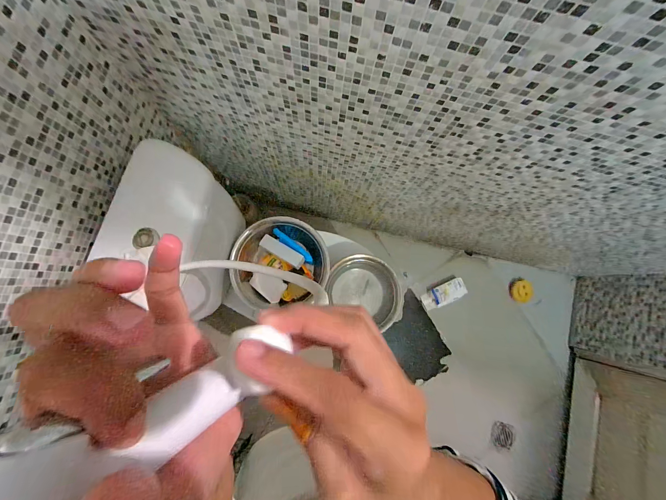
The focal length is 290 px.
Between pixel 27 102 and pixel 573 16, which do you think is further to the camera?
pixel 27 102

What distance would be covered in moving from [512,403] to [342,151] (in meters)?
1.385

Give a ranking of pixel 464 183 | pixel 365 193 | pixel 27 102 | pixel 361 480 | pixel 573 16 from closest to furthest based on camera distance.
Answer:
1. pixel 361 480
2. pixel 573 16
3. pixel 27 102
4. pixel 464 183
5. pixel 365 193

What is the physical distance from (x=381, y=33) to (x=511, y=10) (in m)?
0.145

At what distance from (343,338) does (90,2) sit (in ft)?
2.065

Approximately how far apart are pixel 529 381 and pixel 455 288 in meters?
0.535

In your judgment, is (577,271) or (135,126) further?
(577,271)

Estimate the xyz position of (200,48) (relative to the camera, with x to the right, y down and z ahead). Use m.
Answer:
(-0.219, -0.331, 0.469)

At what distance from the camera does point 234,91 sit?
0.568 m

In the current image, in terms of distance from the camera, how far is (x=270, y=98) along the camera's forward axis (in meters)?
0.556

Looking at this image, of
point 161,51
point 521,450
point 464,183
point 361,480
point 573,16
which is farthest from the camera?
point 521,450

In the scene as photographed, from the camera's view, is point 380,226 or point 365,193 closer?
point 365,193

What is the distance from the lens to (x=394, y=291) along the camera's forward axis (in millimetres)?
831

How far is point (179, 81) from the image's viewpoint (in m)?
0.577

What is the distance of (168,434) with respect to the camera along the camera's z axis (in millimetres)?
114

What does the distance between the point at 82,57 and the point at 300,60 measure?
1.293ft

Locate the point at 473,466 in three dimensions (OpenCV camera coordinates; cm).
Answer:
(14.0, 21.7, 28.6)

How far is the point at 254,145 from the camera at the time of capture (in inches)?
30.88

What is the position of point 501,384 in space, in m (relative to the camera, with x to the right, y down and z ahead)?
(0.798, 0.638, 1.350)

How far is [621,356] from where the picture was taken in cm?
108.4

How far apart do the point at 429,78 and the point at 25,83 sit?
600mm

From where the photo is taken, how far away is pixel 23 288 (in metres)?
0.498

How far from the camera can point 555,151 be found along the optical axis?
521 mm
